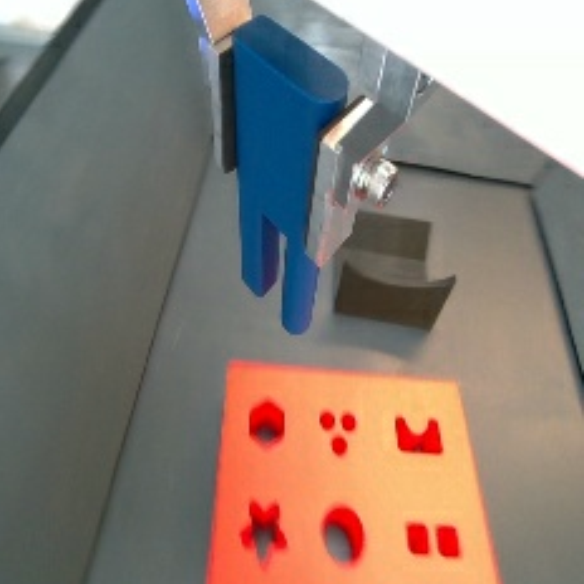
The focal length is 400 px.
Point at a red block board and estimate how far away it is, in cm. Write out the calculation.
Location: (308, 456)
Edges: (220, 477), (474, 477)
Size in pixels = 474 - 220 = 254 px
Real size ≈ 22.6 cm
Depth = focal length * real size / size in pixels = 400 * 22.6 / 254 = 35.6 cm
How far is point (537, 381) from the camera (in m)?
0.447
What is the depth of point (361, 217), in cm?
52.0
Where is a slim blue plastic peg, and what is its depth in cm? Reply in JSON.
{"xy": [285, 91], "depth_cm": 11.6}
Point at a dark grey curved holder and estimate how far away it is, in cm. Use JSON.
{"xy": [383, 263], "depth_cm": 51.6}
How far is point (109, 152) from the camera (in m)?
0.470
